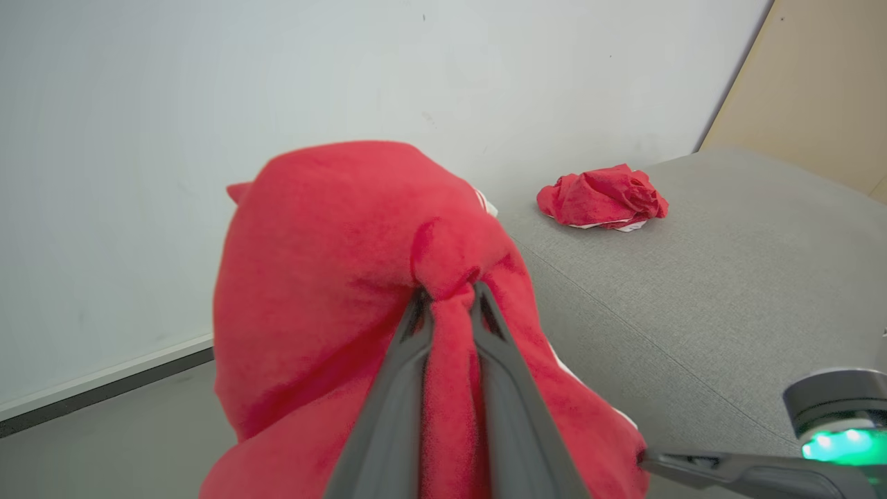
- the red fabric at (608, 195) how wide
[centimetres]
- I'd put it at 8.9cm.
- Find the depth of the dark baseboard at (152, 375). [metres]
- Its depth is about 0.633m.
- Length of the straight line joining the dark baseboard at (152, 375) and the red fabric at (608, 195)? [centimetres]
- Best guess: 88.7cm.
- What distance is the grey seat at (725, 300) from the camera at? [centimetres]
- Somewhere near 43.9cm.
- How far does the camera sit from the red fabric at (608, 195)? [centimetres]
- It's about 51.0cm away.
